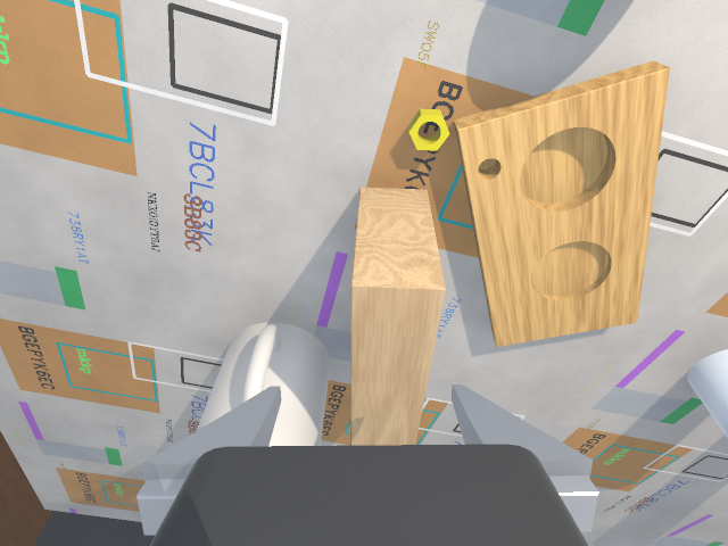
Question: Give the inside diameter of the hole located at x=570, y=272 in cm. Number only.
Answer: 4.2

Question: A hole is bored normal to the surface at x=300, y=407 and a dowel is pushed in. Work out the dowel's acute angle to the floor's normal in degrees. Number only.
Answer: 90

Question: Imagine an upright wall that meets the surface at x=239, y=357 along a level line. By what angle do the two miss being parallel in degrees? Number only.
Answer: 1

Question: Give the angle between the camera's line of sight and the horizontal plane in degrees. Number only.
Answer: 51

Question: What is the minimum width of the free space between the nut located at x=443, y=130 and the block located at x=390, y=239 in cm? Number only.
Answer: 2.4

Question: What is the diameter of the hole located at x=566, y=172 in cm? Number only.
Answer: 4.2

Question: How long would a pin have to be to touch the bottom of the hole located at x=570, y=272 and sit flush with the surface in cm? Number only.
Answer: 0.4

